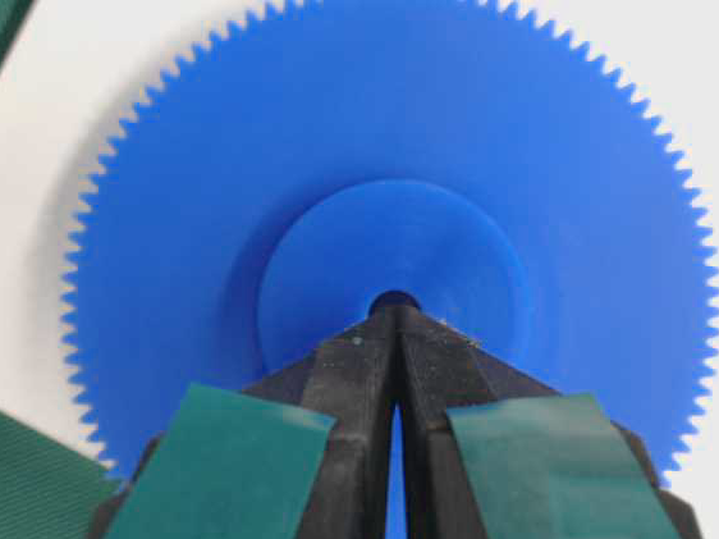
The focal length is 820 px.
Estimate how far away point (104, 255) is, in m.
0.186
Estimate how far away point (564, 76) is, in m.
0.188
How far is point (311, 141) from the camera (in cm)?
18.7
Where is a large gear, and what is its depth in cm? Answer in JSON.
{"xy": [331, 96], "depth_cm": 18.7}
